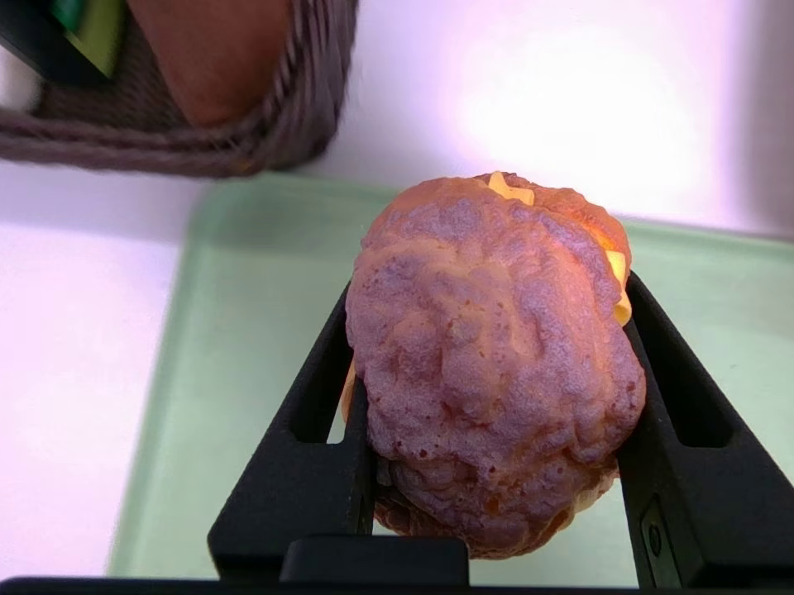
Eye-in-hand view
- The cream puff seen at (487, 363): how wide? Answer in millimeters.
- about 51 millimeters
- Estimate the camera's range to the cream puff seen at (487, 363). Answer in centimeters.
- about 8.3 centimeters
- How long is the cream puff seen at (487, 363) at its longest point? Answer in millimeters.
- about 76 millimeters
